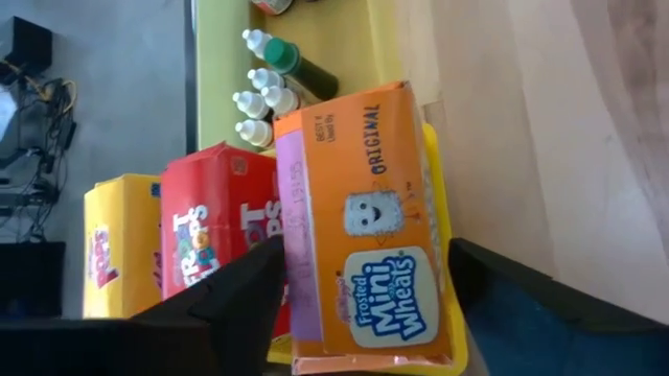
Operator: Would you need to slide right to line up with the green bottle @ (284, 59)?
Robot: No.
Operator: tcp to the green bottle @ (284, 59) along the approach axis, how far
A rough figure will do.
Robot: Around 12 centimeters.
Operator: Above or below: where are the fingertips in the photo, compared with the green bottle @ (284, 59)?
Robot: Below.
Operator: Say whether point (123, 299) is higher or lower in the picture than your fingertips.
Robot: Lower.
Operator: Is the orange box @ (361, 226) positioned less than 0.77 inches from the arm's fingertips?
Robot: No.
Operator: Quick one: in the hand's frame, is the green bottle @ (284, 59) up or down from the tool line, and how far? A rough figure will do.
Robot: Up: 6 centimeters.
